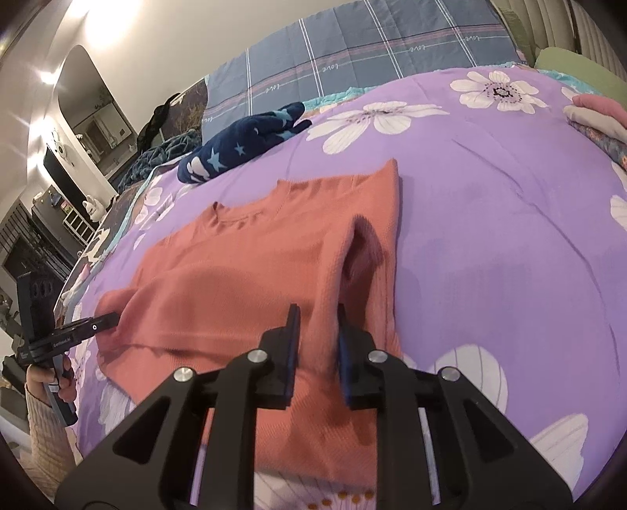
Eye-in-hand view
pixel (252, 343) distance to camera = 14.2 centimeters
pixel (308, 232) distance from lens = 20.4 centimeters
pixel (278, 388) camera depth = 6.6 centimeters
farthest of pixel (362, 137) and pixel (422, 241) = pixel (362, 137)
pixel (328, 214) → pixel (308, 53) length = 94.6 centimeters
pixel (308, 53) distance from lens = 75.3 centimeters
